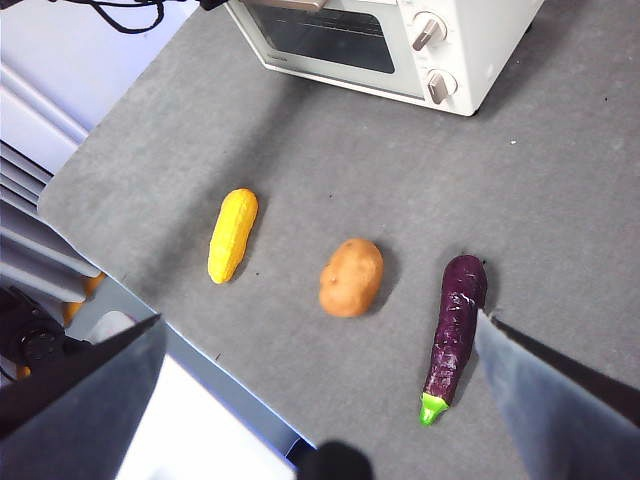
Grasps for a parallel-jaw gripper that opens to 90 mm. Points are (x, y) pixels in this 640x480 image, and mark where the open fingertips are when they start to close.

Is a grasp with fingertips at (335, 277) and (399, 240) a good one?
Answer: No

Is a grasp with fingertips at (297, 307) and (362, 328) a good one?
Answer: No

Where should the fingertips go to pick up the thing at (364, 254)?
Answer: [[316, 287], [391, 290]]

